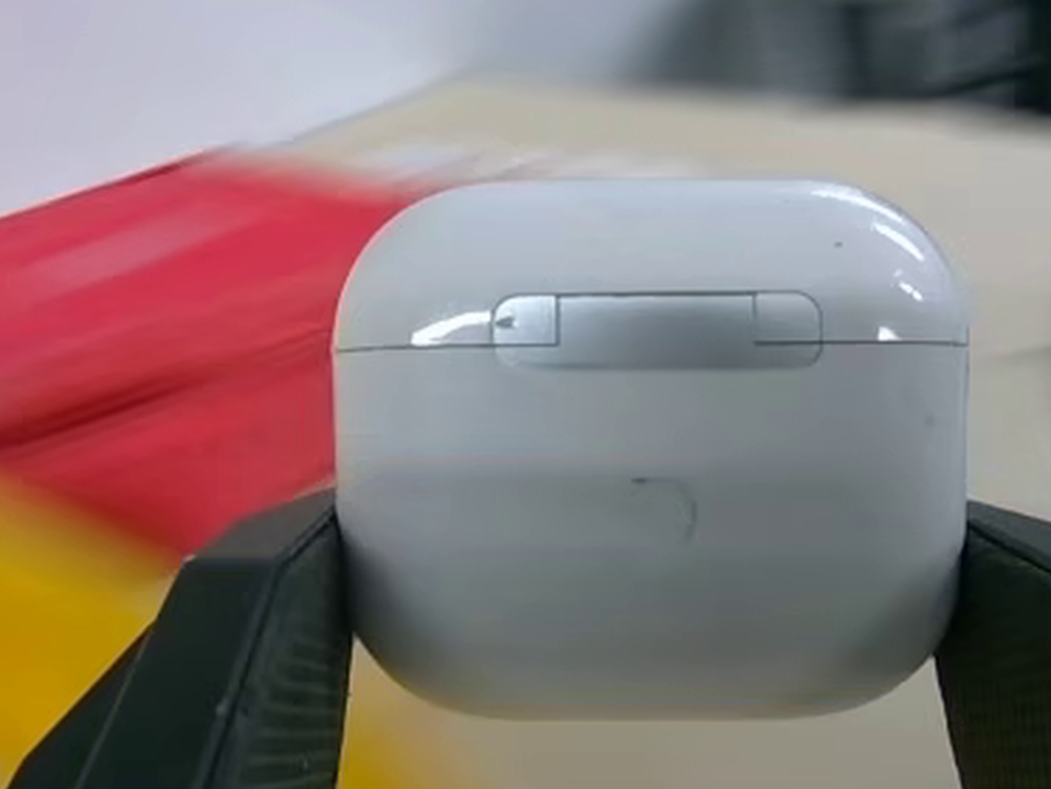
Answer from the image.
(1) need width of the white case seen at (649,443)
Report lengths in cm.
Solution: About 5.0 cm.
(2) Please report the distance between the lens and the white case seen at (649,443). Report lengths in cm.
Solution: It's roughly 8.2 cm from the lens.
